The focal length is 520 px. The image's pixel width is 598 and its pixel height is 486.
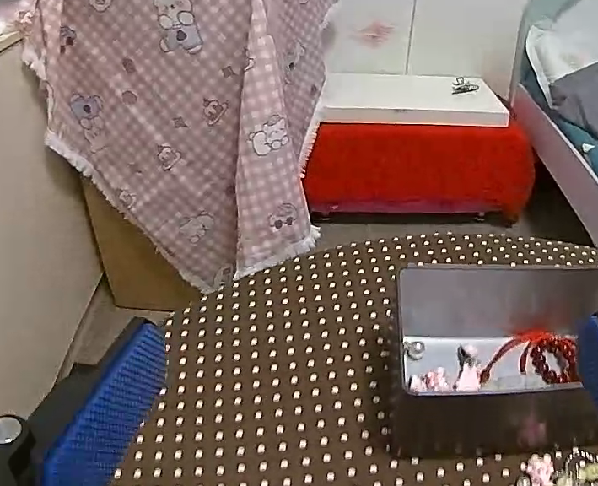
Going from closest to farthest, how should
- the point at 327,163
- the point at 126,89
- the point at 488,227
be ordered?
the point at 126,89, the point at 327,163, the point at 488,227

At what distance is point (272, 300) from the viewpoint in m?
0.373

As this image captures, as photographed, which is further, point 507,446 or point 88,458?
point 507,446

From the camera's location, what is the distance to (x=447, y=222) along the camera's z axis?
1.600 m

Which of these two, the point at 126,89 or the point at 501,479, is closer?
the point at 501,479

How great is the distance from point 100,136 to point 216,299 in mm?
767

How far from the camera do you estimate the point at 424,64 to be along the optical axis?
160.4 centimetres

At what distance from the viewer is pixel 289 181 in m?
0.977

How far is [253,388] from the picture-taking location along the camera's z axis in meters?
0.312

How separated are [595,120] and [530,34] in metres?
0.447

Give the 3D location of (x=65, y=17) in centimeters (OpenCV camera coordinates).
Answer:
(-46.5, -41.2, 86.4)

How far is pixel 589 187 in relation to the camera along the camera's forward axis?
111.7cm

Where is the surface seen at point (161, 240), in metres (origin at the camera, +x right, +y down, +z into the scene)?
(-0.301, 0.000, 1.113)

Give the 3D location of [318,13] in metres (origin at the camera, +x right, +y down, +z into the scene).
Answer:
(0.042, -0.613, 1.304)

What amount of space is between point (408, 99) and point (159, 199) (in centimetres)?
79.9

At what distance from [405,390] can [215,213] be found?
865 mm

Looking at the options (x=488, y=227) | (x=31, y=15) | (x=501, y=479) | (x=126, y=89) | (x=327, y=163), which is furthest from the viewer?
(x=488, y=227)

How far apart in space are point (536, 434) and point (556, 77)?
4.539ft

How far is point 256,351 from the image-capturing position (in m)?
0.336

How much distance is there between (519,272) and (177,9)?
795 mm

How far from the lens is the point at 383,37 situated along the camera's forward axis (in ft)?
5.115

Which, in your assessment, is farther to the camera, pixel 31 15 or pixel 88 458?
pixel 31 15

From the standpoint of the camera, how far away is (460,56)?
1.576m
